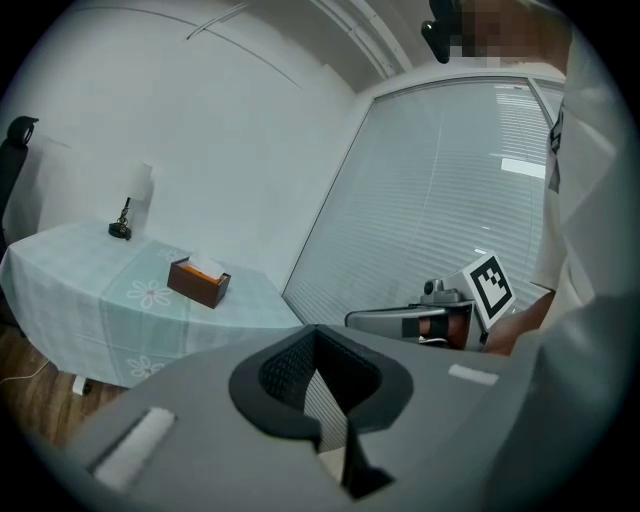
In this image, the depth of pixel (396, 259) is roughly 0.492m.
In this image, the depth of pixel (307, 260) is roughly 0.843m.
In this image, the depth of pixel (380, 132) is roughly 0.708m.
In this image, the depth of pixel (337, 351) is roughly 0.080m.
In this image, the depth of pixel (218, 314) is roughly 0.440m.
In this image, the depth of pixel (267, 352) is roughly 0.068m.
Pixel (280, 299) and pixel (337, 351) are 0.775m apart.
